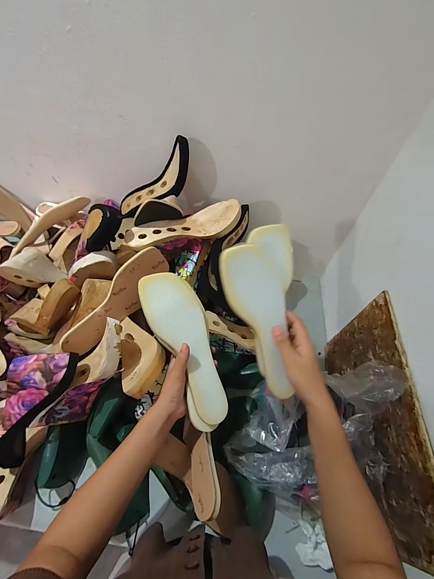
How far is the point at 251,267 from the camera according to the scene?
373 millimetres

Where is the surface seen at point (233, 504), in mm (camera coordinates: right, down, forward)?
(30, 391, 441)

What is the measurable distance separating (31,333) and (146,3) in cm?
65.0

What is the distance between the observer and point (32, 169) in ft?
2.096

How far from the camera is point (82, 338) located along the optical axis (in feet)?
1.468

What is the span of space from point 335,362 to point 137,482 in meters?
0.476

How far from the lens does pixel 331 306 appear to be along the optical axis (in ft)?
2.297

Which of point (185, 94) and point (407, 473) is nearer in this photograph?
point (407, 473)

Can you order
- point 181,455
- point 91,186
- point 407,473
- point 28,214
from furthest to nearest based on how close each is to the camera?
point 28,214, point 91,186, point 181,455, point 407,473

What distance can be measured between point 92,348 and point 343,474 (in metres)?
0.438

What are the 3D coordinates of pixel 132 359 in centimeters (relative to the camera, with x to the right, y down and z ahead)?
(-15.1, 12.5, 43.9)

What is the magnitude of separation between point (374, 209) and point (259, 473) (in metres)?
0.557

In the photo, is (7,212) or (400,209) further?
(7,212)

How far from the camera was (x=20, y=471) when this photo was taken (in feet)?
1.422

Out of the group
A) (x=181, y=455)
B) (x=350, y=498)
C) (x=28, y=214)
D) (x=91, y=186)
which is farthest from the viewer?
(x=28, y=214)

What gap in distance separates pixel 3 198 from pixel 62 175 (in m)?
0.229

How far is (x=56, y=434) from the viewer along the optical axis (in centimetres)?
44.3

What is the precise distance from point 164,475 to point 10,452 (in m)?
0.263

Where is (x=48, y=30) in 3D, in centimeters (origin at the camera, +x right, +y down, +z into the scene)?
(-27.3, -41.8, 42.0)

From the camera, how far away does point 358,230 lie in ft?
1.963

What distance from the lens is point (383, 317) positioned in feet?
1.469

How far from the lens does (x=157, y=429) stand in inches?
14.00

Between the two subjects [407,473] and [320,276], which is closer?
[407,473]
